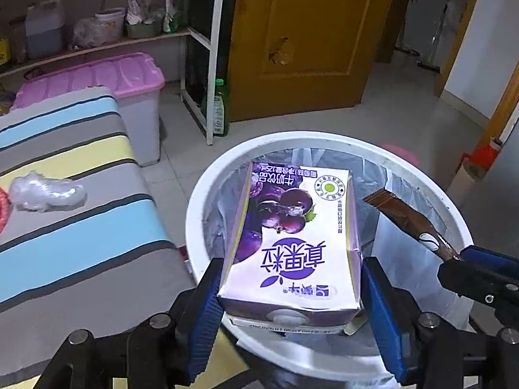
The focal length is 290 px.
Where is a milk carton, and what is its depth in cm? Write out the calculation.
Location: (292, 258)
Edges: (228, 243), (360, 254)
Size in pixels = √((360 - 228)² + (254 - 243)²) = 132 px
Actual size ≈ 5.1 cm
Distance = focal length · actual size / size in pixels = 290 · 5.1 / 132 = 11.2 cm
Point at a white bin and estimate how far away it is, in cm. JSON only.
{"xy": [305, 370], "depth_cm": 13.6}
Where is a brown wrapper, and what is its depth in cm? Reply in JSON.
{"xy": [403, 216], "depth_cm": 17.7}
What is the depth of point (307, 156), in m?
0.313
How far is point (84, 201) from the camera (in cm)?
18.9
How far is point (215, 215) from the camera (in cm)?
23.8
